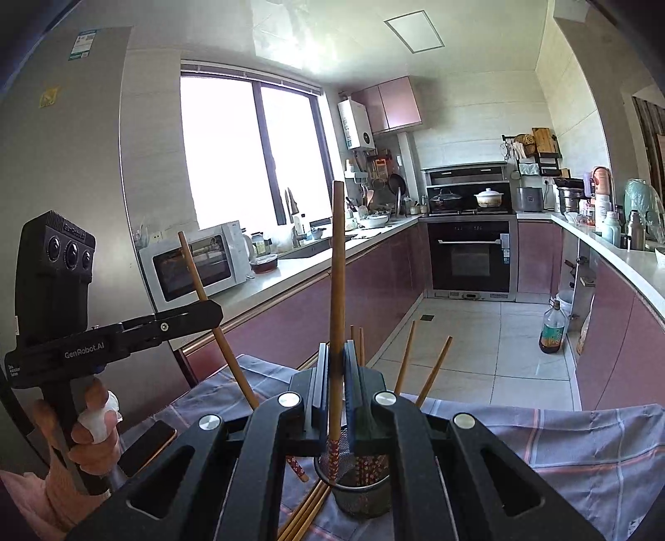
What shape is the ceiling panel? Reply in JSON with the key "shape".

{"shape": "square"}

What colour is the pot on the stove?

White

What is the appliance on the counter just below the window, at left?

A microwave oven

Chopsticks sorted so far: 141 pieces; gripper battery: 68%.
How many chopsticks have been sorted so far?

So far, 141 chopsticks have been sorted.

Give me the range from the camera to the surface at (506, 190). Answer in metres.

1.92 m

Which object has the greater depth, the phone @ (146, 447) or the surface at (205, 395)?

The surface at (205, 395)

